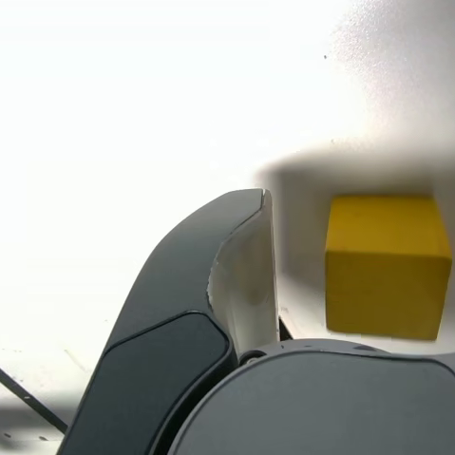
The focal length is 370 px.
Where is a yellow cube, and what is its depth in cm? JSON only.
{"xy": [387, 253], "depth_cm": 11.7}
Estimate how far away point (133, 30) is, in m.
0.136
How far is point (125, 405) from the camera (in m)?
0.061
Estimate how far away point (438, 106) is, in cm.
12.8
